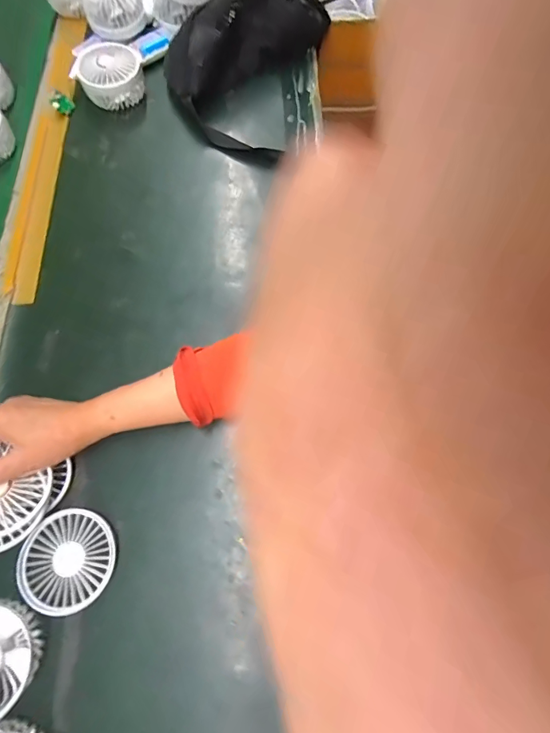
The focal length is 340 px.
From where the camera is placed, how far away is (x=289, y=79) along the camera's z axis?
1.691 feet

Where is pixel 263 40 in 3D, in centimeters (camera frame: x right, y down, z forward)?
(-1.7, -46.1, 48.6)

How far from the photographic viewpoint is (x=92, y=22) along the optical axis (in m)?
0.499

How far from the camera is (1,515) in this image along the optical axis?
1.013 ft

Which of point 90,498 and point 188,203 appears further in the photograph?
point 188,203

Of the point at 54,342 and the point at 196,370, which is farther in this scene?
the point at 54,342

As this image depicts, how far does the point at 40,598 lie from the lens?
32.4 centimetres

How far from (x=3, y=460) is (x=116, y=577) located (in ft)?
0.495

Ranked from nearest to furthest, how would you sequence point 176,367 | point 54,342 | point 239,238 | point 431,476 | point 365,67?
1. point 431,476
2. point 176,367
3. point 54,342
4. point 239,238
5. point 365,67

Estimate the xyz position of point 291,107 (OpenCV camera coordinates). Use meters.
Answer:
(0.025, -0.381, 0.506)

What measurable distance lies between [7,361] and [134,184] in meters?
0.275

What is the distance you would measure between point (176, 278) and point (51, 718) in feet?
1.439

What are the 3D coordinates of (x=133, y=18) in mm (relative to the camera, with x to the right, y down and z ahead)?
(-206, -508, 502)

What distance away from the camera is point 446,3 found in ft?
2.309

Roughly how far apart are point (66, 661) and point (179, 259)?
432mm

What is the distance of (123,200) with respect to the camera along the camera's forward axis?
0.455m

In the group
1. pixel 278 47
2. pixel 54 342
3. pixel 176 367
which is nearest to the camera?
pixel 176 367

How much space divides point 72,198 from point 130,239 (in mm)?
100

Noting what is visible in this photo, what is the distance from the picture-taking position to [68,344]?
40.8 cm

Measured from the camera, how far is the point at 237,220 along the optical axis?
46.4cm

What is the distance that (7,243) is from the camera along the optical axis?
432 mm

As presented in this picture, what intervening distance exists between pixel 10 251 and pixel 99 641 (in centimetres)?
44.3

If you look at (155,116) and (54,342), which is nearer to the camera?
(54,342)
